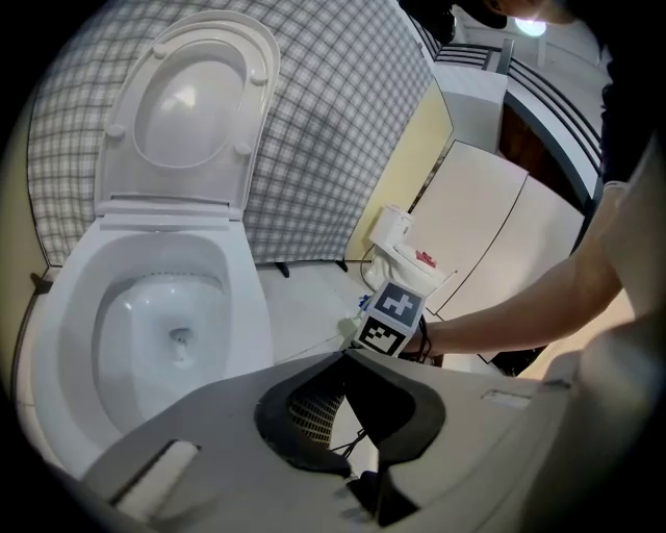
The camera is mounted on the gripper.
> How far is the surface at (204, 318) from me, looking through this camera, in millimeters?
The depth is 322 millimeters.
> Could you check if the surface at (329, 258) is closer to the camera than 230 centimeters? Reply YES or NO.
YES.
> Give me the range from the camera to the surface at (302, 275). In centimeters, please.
That's 104.0 centimeters.
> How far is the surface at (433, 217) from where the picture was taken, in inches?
56.6 inches or so.
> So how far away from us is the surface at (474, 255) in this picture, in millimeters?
It's about 1201 millimeters away.
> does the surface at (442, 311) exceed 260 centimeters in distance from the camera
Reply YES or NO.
NO.
